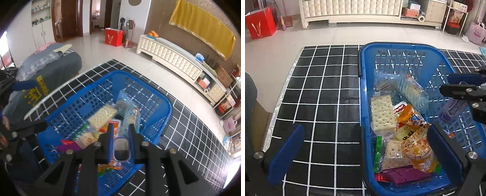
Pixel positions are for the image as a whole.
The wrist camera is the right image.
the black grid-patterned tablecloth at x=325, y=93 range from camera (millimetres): 353
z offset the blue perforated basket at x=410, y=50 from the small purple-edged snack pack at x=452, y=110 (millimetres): 98
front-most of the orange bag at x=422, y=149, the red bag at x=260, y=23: orange bag
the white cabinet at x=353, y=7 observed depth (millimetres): 1311
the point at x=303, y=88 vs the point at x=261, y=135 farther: point at x=261, y=135
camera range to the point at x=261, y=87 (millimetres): 925
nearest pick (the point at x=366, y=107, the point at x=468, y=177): point at x=468, y=177
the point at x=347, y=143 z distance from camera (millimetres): 280
